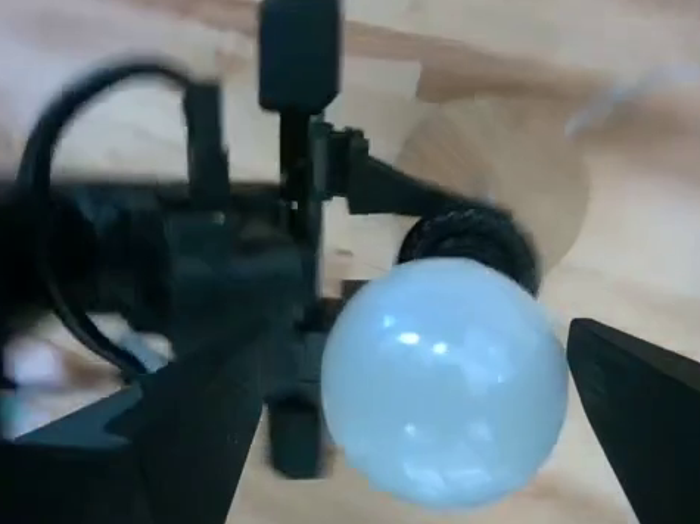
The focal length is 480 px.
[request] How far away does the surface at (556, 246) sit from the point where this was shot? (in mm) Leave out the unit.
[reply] 358
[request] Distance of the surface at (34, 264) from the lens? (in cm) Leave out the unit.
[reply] 14.1
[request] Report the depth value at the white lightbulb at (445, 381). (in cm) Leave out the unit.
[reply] 9.3
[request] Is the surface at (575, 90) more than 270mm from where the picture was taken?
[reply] Yes.
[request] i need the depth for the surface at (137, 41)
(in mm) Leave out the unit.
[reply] 485
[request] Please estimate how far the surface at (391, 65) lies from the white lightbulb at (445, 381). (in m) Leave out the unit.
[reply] 0.346
